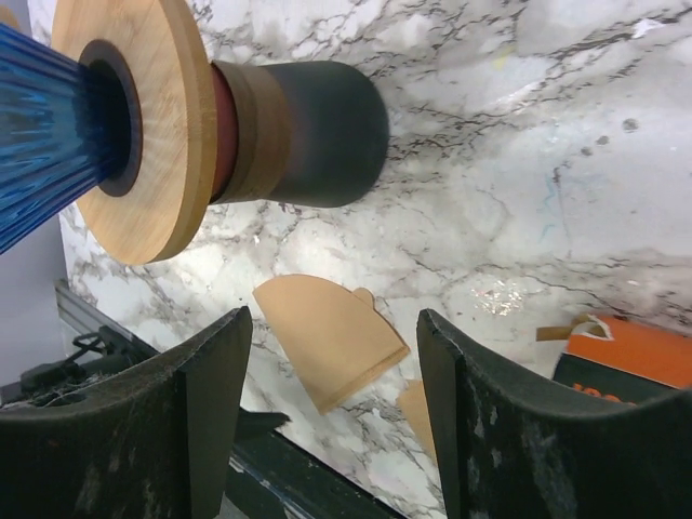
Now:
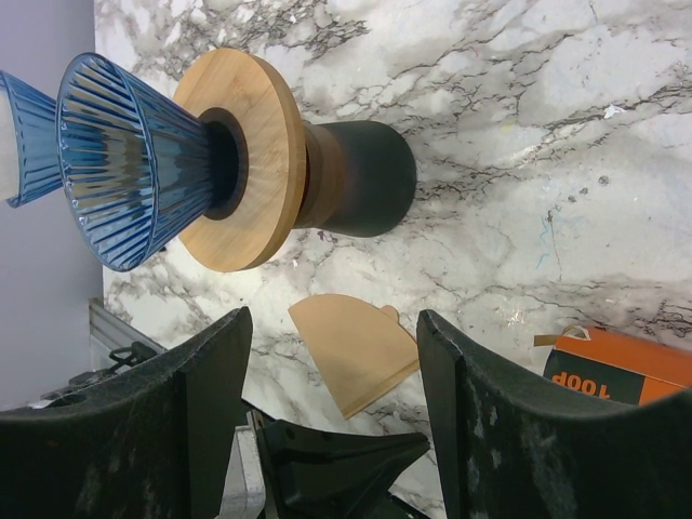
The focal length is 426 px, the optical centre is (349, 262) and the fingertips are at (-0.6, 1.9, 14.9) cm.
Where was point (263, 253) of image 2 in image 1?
[173, 239]
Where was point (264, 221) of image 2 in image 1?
[167, 196]
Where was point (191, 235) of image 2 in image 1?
[95, 216]
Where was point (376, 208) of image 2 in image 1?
[339, 171]
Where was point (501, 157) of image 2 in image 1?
[493, 100]
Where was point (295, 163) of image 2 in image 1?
[198, 114]
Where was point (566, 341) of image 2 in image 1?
[581, 341]
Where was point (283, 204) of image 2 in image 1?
[187, 173]
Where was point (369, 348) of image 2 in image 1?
[343, 337]
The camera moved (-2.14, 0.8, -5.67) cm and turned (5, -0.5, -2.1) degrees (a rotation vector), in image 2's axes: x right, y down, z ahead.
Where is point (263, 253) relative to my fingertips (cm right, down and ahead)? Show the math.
In image 1: (173, 239)
Lens distortion: small
Corrected for the turn = (173, 239) rotated by (-5, 0.5, 2.1) degrees = (178, 270)
Shift in x = 178 − 263 = -85 px
Pixels from centre = 178 − 349 = -171 px
Depth = (focal length × move right − pixels from centre × move ahead) / shift = (426 × (-2.14) − (-171) × (-5.67)) / (-85) = (-911.64 − 969.57) / (-85) = -1881.21 / (-85) = 22.1 cm
Right of the camera = (x − centre x) × depth / focal length = (263 − 349) × 22.1 / 426 = -4.5 cm
Down from the camera = (y − centre y) × depth / focal length = (253 − 262) × 22.1 / 426 = -0.5 cm
From the fingertips = (right, down, depth) − fingertips = (-4.5, -0.5, 22.1) − (-0.6, 1.9, 14.9) = (-3.9, -2.4, 7.2) cm
Between the fingers? no
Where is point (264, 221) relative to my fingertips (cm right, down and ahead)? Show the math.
In image 1: (167, 196)
Lens distortion: small
Corrected for the turn = (167, 196) rotated by (-5, 0.5, 2.1) degrees = (175, 227)
Shift in x = 175 − 264 = -89 px
Pixels from centre = 175 − 349 = -174 px
Depth = (focal length × move right − pixels from centre × move ahead) / shift = (426 × (-2.14) − (-174) × (-5.67)) / (-89) = (-911.64 − 986.58) / (-89) = -1898.22 / (-89) = 21.3 cm
Right of the camera = (x − centre x) × depth / focal length = (264 − 349) × 21.3 / 426 = -4.2 cm
Down from the camera = (y − centre y) × depth / focal length = (221 − 262) × 21.3 / 426 = -2.1 cm
From the fingertips = (right, down, depth) − fingertips = (-4.2, -2.1, 21.3) − (-0.6, 1.9, 14.9) = (-3.6, -4.0, 6.4) cm
Between the fingers? no
